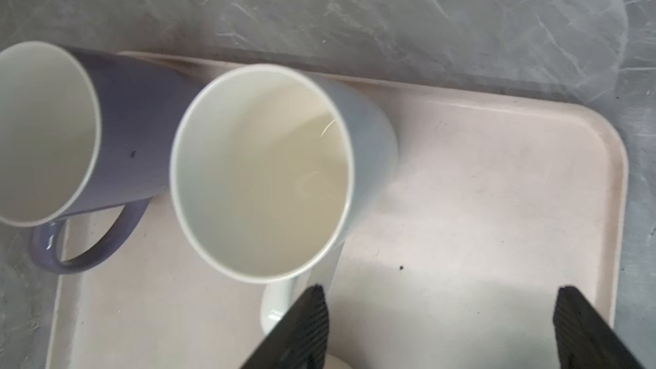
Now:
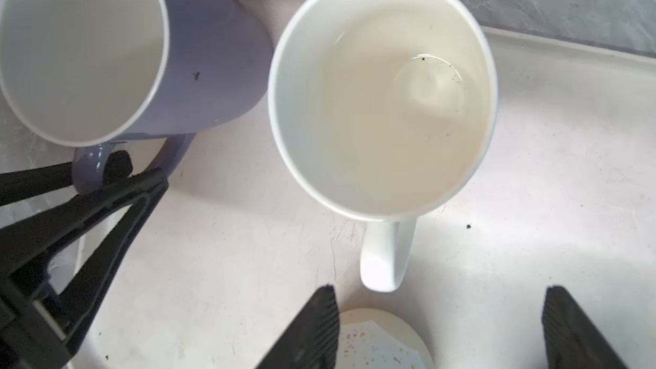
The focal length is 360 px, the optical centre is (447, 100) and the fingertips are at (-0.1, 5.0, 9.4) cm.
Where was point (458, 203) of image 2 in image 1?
[390, 247]
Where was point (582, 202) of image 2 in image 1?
[503, 239]
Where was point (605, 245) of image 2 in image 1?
[526, 278]
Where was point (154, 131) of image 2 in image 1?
[101, 204]
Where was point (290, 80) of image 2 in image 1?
[192, 161]
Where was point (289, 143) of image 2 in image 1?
[191, 219]
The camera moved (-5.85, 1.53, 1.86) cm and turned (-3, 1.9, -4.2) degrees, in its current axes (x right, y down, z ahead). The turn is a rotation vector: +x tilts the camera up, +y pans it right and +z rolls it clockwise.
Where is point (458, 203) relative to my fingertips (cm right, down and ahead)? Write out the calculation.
Match in image 1: (390, 247)
Lens distortion: small
Corrected for the turn = (390, 247) rotated by (3, -1.9, 4.2) degrees = (369, 221)
Parallax in x = 369 - 458 = -89 px
Pixels from centre = 369 - 447 = -78 px
Depth = (focal length * move right - pixels from centre * move ahead) / parallax = (360 * (-5.85) - (-78) * 1.86) / (-89) = (-2106 - (-145.08)) / (-89) = -1960.92 / (-89) = 22.0 cm
Right of the camera: about 0.7 cm
Down from the camera: about 5.9 cm
From the fingertips = (right, down, depth) - fingertips = (0.7, 5.9, 22.0) - (-0.1, 5.0, 9.4) = (0.8, 0.9, 12.6) cm
Between the fingers? no
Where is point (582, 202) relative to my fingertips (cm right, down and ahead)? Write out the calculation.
Match in image 1: (503, 239)
Lens distortion: small
Corrected for the turn = (503, 239) rotated by (3, -1.9, 4.2) degrees = (481, 220)
Parallax in x = 481 - 582 = -101 px
Pixels from centre = 481 - 447 = 34 px
Depth = (focal length * move right - pixels from centre * move ahead) / parallax = (360 * (-5.85) - 34 * 1.86) / (-101) = (-2106 - 63.24) / (-101) = -2169.24 / (-101) = 21.5 cm
Right of the camera: about 8.1 cm
Down from the camera: about 5.7 cm
From the fingertips = (right, down, depth) - fingertips = (8.1, 5.7, 21.5) - (-0.1, 5.0, 9.4) = (8.2, 0.7, 12.1) cm
Between the fingers? no
